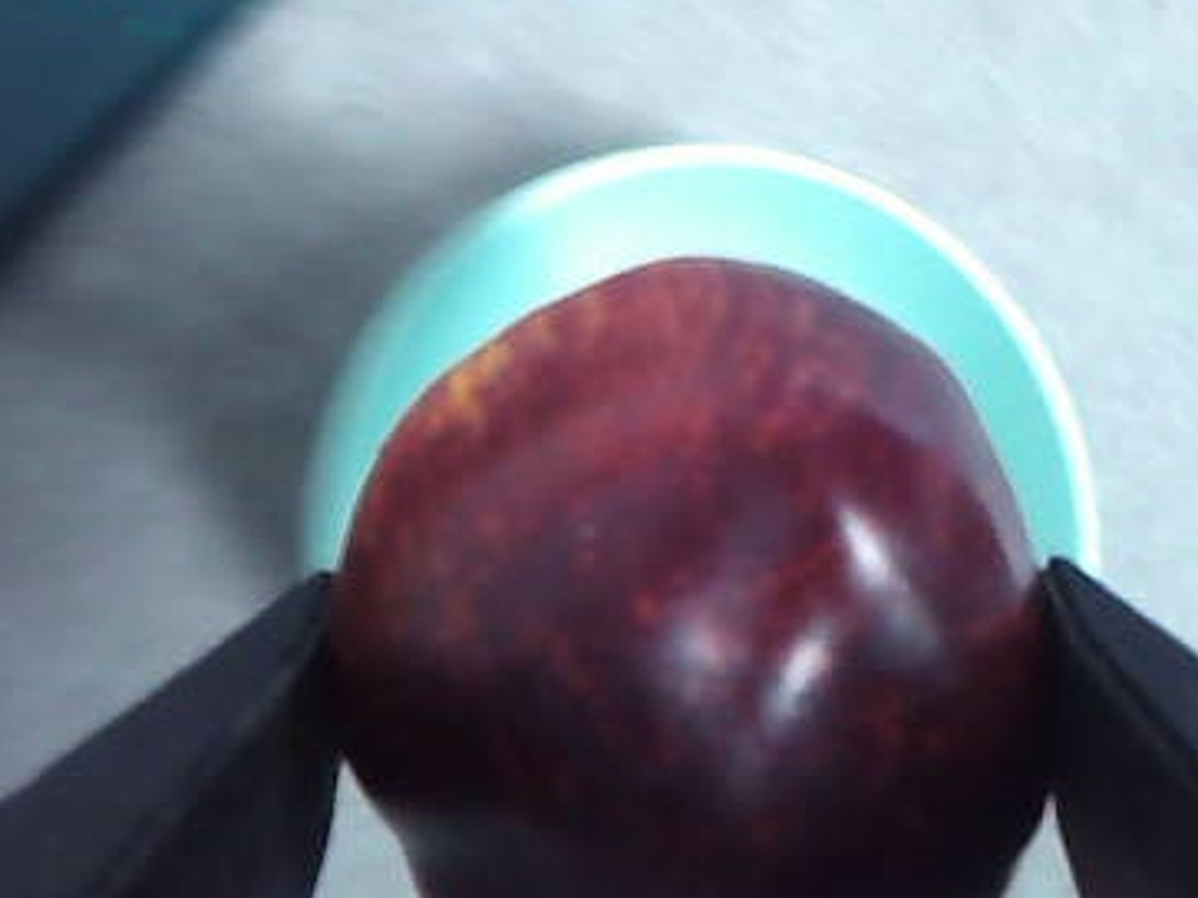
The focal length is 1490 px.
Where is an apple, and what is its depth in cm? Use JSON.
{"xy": [691, 625], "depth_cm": 10.2}
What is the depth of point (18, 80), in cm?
27.6
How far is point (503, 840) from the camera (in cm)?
10.4
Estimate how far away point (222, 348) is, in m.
0.273
